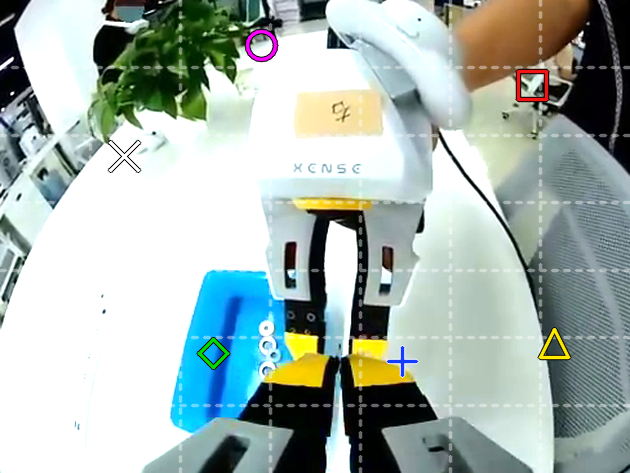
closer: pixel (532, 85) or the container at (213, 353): the container at (213, 353)
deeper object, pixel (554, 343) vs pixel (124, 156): pixel (124, 156)
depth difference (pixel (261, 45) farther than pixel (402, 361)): 102.2 cm
